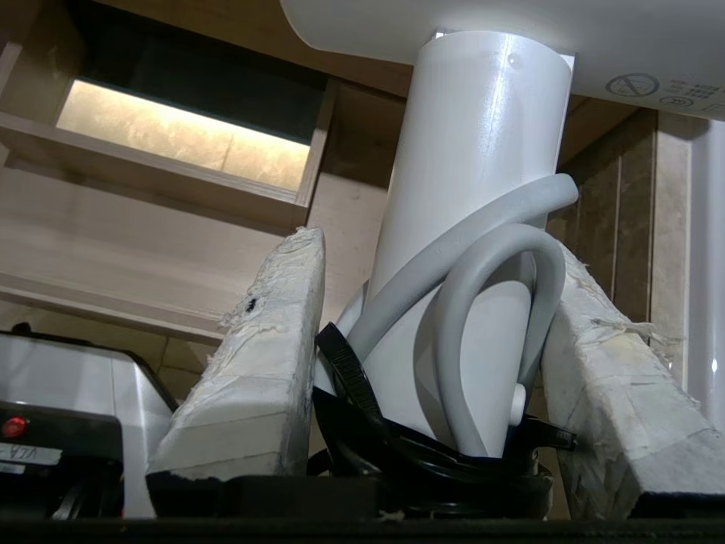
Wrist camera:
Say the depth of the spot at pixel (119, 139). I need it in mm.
715 millimeters
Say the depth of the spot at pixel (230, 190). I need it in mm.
600 millimeters
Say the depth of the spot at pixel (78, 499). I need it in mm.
629 millimeters
